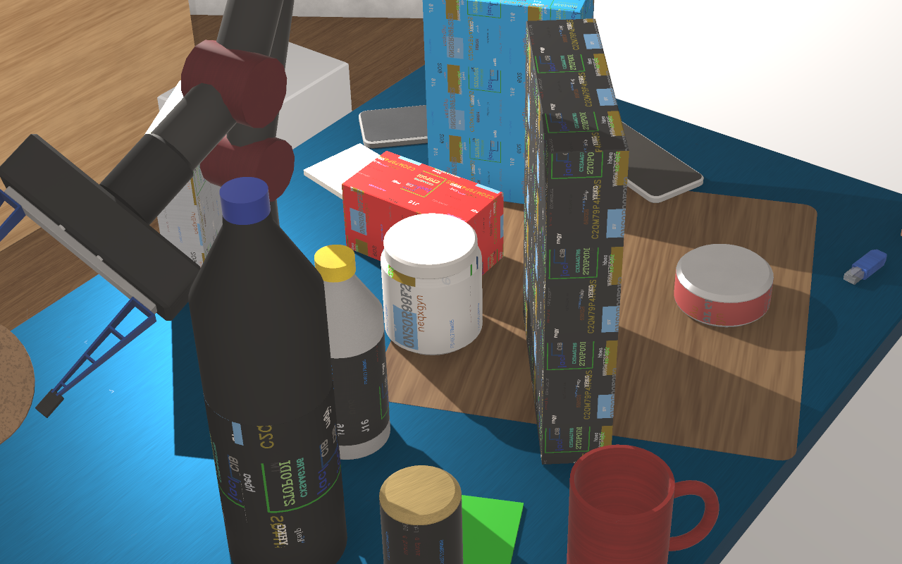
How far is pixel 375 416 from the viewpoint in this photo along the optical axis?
1.144m

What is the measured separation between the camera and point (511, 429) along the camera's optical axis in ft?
3.877

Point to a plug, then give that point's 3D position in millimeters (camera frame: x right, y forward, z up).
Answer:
(865,266), at (376, 1329, 14)

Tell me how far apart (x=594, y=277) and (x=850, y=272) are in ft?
1.259

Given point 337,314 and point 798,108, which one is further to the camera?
point 798,108

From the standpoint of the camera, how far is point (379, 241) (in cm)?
135.6

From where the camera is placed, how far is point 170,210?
1279mm

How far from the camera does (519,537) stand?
1.087 m

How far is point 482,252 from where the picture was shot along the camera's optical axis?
4.371 ft

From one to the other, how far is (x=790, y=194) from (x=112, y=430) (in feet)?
2.275

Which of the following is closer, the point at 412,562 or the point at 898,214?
the point at 412,562

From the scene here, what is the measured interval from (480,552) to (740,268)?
38.2 centimetres

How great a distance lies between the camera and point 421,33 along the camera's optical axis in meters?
3.670

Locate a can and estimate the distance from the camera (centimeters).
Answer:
(723,285), 127.1 centimeters

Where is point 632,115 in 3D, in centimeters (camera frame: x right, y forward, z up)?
(19.5, 157.6, 17.9)

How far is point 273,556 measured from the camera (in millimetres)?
1037

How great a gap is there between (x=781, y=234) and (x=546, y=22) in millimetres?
389

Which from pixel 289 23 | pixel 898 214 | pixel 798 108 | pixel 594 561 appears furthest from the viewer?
pixel 798 108

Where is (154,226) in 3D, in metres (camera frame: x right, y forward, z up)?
(-0.609, 3.008, 0.114)
